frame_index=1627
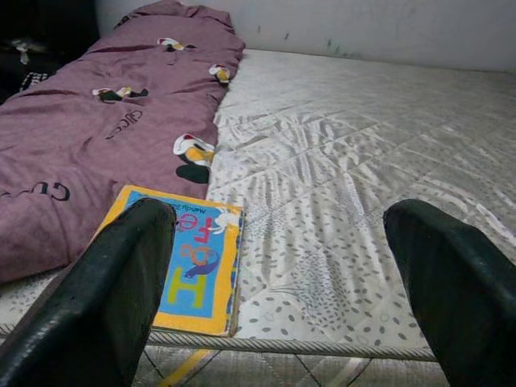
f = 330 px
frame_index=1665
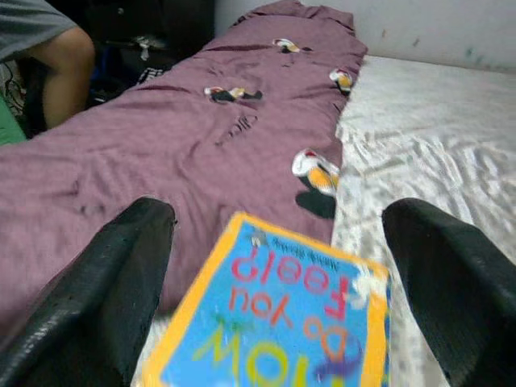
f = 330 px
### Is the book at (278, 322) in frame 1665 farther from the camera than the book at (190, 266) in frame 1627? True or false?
False

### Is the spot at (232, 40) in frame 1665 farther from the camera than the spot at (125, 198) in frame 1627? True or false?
True

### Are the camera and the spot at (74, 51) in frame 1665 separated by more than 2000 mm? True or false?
False

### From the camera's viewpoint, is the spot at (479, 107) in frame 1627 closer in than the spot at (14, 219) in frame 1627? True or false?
False

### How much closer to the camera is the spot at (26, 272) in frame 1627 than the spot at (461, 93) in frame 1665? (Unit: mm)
573 mm

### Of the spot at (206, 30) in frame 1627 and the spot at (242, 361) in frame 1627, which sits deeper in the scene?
The spot at (206, 30) in frame 1627

